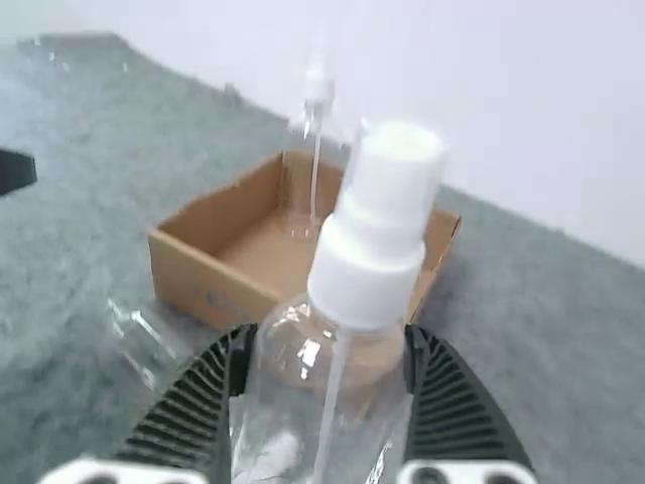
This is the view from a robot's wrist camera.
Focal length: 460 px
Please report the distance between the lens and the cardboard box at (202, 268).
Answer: Around 250mm.
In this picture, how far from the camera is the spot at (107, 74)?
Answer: Around 574mm.
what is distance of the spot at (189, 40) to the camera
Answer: Around 590mm.
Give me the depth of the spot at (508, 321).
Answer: Around 309mm.
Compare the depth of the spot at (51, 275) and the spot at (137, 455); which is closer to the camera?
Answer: The spot at (137, 455).
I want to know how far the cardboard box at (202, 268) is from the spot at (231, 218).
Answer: Around 97mm.
